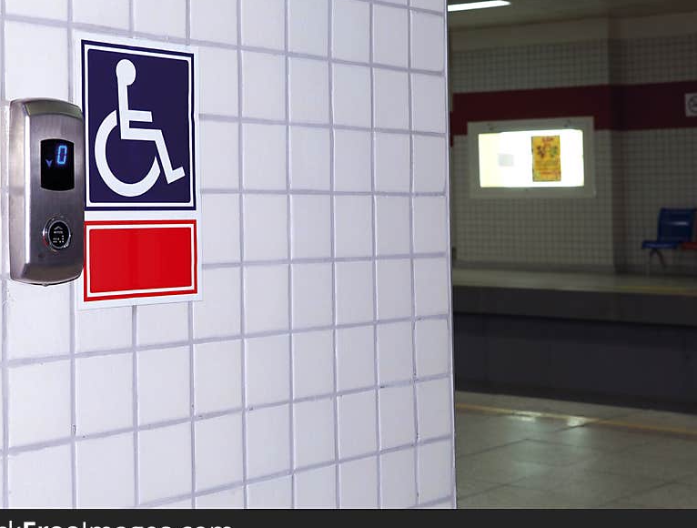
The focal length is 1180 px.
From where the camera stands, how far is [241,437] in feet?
8.16

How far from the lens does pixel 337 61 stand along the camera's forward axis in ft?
8.77

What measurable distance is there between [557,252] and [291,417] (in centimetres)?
1478

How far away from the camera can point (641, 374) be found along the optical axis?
10.9m

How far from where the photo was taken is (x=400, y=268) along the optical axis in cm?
284

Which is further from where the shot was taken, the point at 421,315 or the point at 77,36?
the point at 421,315

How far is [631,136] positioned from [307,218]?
1479 cm

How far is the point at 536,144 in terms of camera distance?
17.5m

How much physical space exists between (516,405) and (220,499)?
6.37m

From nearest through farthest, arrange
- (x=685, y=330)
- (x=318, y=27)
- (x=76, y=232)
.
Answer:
(x=76, y=232), (x=318, y=27), (x=685, y=330)

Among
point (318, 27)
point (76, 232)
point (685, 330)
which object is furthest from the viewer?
point (685, 330)

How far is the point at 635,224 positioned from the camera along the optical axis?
16.6m

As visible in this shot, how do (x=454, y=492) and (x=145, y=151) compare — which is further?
(x=454, y=492)

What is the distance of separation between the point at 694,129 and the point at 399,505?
14.1m

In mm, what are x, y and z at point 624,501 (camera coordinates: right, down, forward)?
(1353, 1162, 5778)

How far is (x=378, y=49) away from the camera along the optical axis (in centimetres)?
277

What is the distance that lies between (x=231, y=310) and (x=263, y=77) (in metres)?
0.50

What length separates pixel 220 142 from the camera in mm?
2428

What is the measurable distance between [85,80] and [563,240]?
15.3 m

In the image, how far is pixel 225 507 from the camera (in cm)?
246

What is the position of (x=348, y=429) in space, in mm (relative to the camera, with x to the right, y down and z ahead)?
(1, 381, 2721)

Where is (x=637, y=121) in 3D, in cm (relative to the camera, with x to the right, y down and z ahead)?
(406, -200, 1659)

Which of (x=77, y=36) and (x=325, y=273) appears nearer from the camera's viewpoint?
(x=77, y=36)
